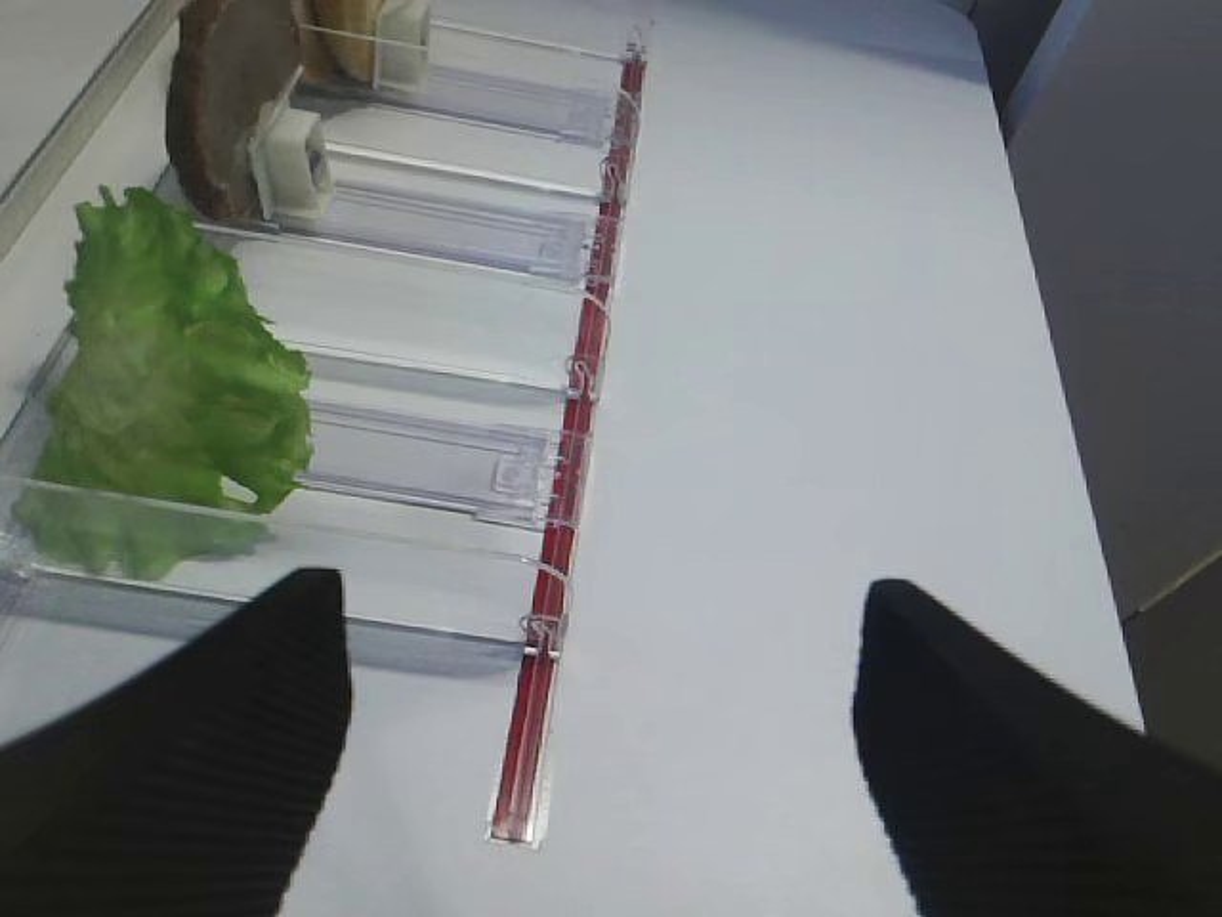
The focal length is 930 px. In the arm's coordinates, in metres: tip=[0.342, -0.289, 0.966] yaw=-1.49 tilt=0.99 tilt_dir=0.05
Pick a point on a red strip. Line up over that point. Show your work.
Red strip: pixel (537, 679)
Spot straight below the gripper: (578, 872)
Error right in the image ≈ -0.014 m
Error up in the image ≈ 0.054 m
Image right, in the arm's axes = (cos(yaw), sin(yaw)) = (cos(-1.49), sin(-1.49)) = (0.081, -0.997)
Image up, in the arm's axes = (-sin(yaw), cos(yaw)) = (0.997, 0.081)
Move = error right · image right + error up · image up = -0.014 · (0.081, -0.997) + 0.054 · (0.997, 0.081) = (0.053, 0.018) m
Goal = tip + move = (0.342, -0.289) + (0.053, 0.018) = (0.395, -0.271) m
Length of the move = √(0.053² + 0.018²) = 0.056 m
Lined up to begin with (within 0.02 m)? 0.056 ≥ 0.02, so no
